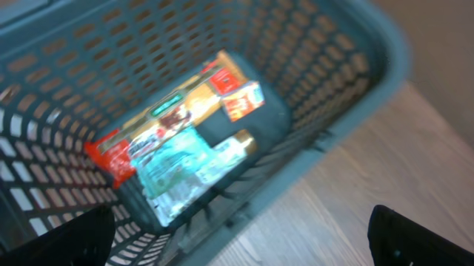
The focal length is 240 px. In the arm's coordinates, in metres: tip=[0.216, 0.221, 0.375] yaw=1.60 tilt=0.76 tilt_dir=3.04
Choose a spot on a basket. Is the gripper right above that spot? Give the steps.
Basket: at (98, 55)
Spot straight below the gripper: (213, 210)
Error right in the picture ≈ -0.163 m
Error up in the picture ≈ 0.195 m
Picture right, in the arm's axes = (cos(yaw), sin(yaw)) = (cos(1.60), sin(1.60)) = (-0.029, 1.000)
Picture up, in the arm's axes = (-sin(yaw), cos(yaw)) = (-1.000, -0.029)
Move = error right × picture right + error up × picture up = -0.163 × (-0.029, 1.000) + 0.195 × (-1.000, -0.029) = (-0.190, -0.169) m
Target = tip + move = (0.216, 0.221) + (-0.190, -0.169) = (0.026, 0.052) m
Length of the move = √((-0.190)² + (-0.169)²) = 0.254 m
Lined up (within 0.02 m)? 0.254 ≥ 0.02, so no
